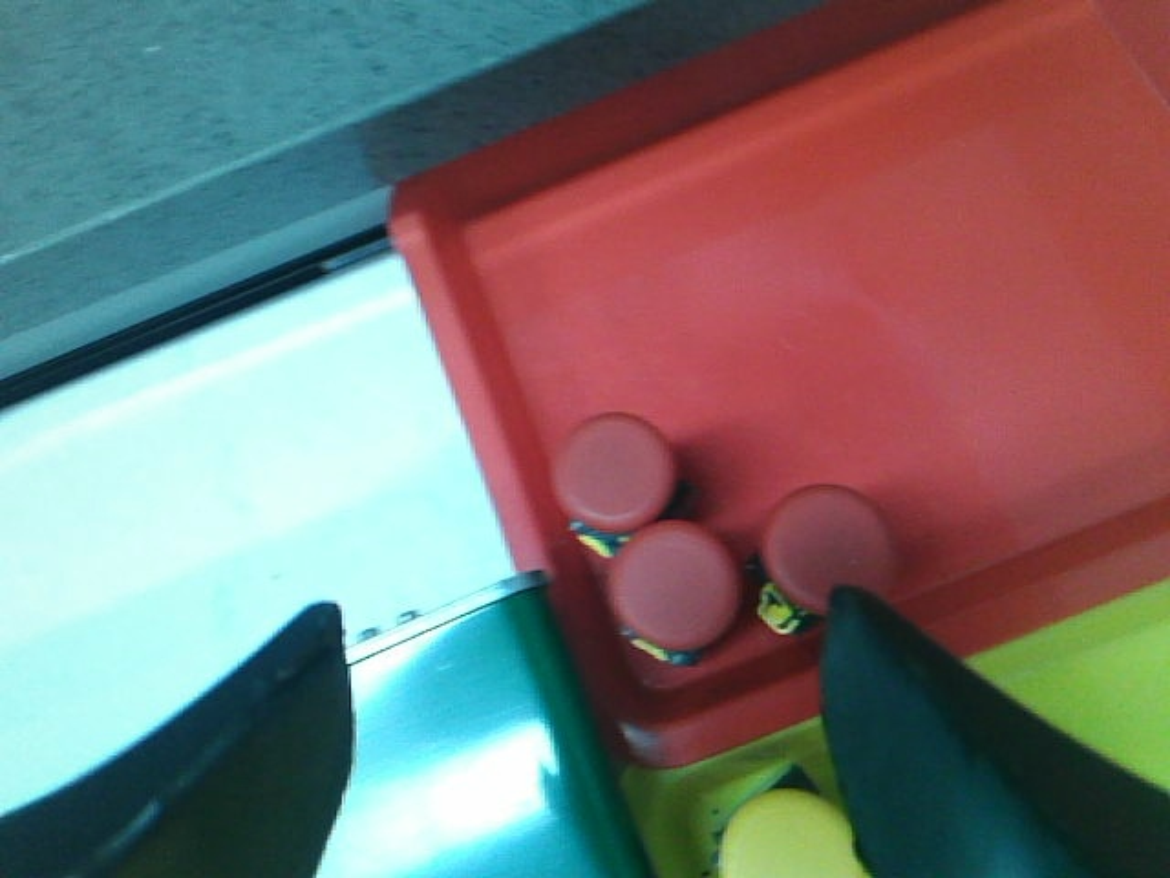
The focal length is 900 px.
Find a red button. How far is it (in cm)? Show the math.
Location: (671, 577)
Edges: (630, 541), (723, 634)
Size in pixels = sqrt((723 - 630)**2 + (634 - 541)**2) = 132 px
Physical size ~ 3.7 cm
Depth = focal length * physical size / size in pixels = 900 * 3.7 / 132 = 25.2 cm
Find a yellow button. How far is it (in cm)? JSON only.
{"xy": [787, 833], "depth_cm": 23.9}
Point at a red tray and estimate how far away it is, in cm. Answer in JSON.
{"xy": [883, 278], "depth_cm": 35.8}
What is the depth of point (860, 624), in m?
0.101
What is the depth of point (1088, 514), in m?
0.322
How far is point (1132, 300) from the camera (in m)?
0.341
